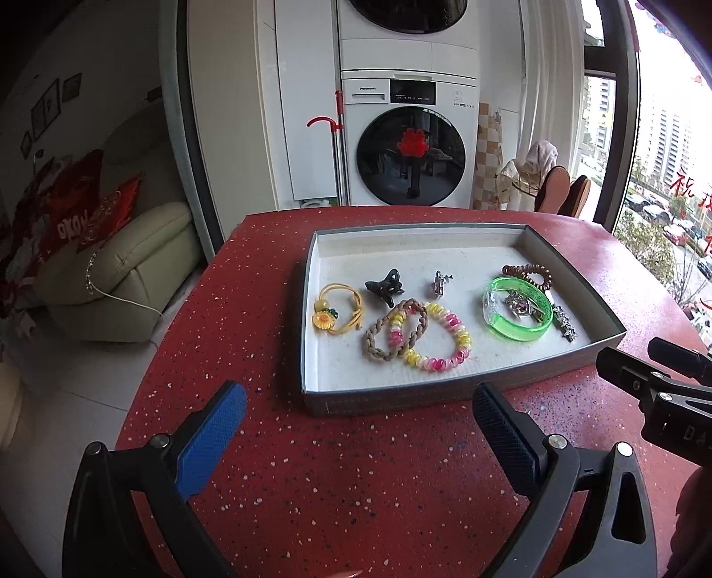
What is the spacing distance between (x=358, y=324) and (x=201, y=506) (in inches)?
7.70

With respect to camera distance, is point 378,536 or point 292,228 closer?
point 378,536

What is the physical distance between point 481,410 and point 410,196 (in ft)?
4.108

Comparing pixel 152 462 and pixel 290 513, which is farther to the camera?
pixel 290 513

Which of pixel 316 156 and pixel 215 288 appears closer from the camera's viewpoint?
pixel 215 288

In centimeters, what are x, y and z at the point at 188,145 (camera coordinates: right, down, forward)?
(-63.4, -58.8, 74.5)

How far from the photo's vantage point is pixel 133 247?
0.626 metres

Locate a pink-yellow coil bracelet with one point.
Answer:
(438, 338)

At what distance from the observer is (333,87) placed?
88.7cm

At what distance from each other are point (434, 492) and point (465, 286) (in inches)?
8.09

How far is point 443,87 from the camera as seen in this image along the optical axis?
2.804ft

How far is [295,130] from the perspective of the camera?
3.321 ft

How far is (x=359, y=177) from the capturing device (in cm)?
115.4

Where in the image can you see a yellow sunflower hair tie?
[332, 314]

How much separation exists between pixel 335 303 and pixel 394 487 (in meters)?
0.174

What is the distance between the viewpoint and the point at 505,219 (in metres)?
0.416

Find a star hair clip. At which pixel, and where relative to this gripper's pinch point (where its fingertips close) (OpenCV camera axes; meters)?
(563,323), offset (0.201, -0.016, 0.084)

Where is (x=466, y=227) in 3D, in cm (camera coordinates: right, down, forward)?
(13.6, -9.8, 32.1)

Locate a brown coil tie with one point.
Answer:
[527,274]

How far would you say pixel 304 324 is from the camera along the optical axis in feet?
0.647

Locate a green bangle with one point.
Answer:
[519,316]

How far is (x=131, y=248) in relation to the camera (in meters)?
0.617

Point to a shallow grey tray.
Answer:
(392,400)
